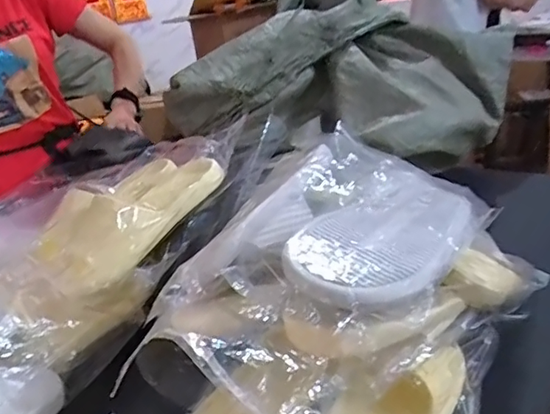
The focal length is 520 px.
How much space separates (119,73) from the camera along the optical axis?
3.805ft

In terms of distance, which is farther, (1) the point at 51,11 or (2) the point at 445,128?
(1) the point at 51,11

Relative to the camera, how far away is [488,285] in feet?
1.628

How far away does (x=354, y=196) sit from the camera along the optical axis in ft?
1.750

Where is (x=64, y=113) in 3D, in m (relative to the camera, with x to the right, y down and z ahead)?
(-0.455, -0.203, 1.124)

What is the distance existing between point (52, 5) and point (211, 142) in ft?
2.127

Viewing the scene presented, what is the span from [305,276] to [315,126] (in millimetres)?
483

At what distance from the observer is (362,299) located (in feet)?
1.223

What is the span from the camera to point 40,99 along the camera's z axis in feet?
3.477

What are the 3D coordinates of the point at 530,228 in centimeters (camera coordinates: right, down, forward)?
(59.7, 5.0, 122.4)

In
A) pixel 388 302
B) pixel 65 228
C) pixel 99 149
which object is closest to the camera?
pixel 388 302

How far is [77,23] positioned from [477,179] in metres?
0.922

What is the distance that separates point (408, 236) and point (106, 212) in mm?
366

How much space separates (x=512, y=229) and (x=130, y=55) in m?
0.976

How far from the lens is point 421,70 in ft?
2.972

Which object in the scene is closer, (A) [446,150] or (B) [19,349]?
(B) [19,349]

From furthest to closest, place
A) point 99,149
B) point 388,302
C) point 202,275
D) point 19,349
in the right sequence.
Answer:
point 99,149
point 19,349
point 202,275
point 388,302

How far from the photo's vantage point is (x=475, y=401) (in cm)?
47.4

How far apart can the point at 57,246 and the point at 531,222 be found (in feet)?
3.338

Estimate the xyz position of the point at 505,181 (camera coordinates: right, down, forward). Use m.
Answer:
(0.478, -0.052, 1.083)

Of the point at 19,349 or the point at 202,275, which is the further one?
the point at 19,349

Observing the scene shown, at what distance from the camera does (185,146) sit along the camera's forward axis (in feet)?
2.533

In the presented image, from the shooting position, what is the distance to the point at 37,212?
38.91 inches
